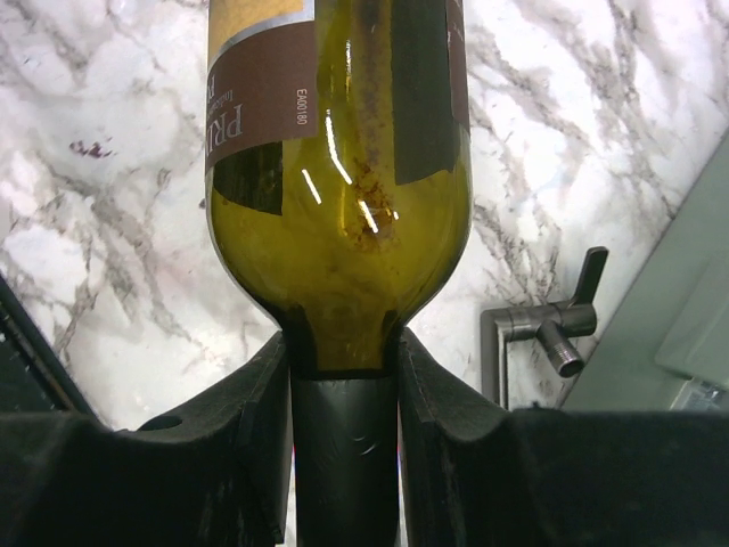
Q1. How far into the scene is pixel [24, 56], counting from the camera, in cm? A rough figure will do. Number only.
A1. 29

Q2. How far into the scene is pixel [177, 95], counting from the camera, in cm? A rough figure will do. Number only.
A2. 31

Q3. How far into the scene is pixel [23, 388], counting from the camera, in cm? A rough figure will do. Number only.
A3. 30

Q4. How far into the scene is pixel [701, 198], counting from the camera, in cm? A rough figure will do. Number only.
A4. 35

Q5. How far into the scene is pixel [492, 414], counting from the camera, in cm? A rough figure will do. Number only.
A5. 8

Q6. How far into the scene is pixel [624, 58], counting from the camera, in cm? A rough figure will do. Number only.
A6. 36

